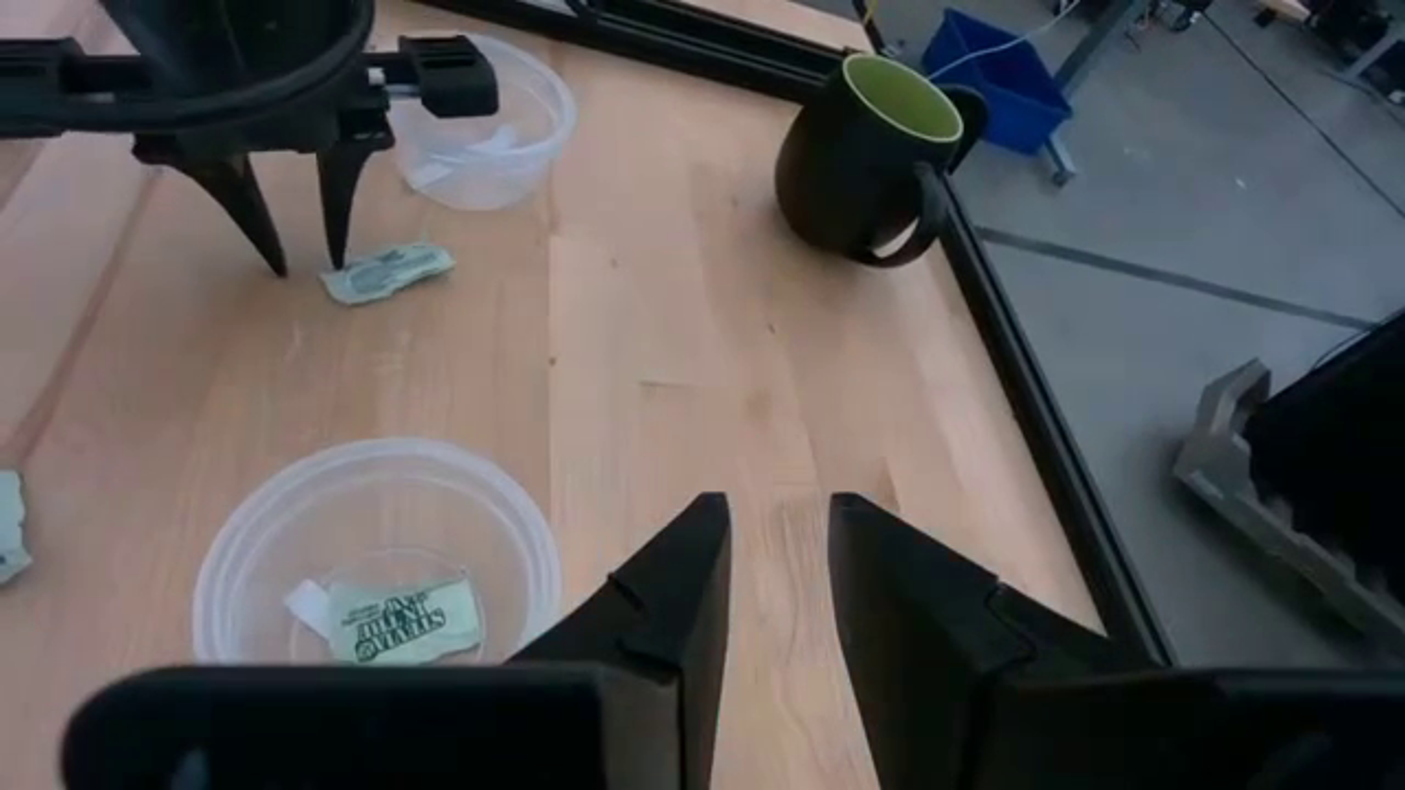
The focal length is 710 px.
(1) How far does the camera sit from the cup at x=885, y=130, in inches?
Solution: Depth: 16 in.
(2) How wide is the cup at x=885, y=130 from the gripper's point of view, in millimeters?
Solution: Something like 101 mm.
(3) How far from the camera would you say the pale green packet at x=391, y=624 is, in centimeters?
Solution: Around 26 cm.
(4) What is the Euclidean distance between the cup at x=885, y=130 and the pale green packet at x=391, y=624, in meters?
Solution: roughly 0.35 m
